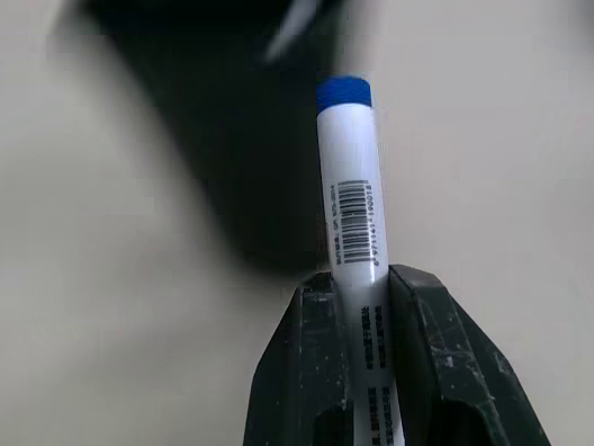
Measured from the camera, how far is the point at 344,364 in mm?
65

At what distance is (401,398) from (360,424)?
0.011m

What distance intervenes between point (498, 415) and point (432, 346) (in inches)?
0.50

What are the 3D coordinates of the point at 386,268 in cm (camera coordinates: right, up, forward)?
(1.9, -1.0, 9.2)

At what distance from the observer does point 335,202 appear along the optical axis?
9.6 centimetres

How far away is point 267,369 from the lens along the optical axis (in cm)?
6.9

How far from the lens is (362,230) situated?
0.093 m

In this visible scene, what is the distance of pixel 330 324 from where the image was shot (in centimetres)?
7.2

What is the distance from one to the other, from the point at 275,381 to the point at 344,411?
0.012 metres

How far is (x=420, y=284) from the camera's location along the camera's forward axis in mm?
81

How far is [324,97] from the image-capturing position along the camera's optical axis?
0.103 meters

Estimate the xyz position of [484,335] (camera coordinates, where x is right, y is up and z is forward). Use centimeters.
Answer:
(3.0, -1.8, 7.0)

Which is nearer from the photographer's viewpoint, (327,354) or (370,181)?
(327,354)

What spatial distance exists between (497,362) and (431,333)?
0.011m

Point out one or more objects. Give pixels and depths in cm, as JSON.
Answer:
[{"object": "marker", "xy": [349, 194], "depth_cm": 9.5}]

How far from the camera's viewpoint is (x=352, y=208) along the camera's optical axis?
94 mm
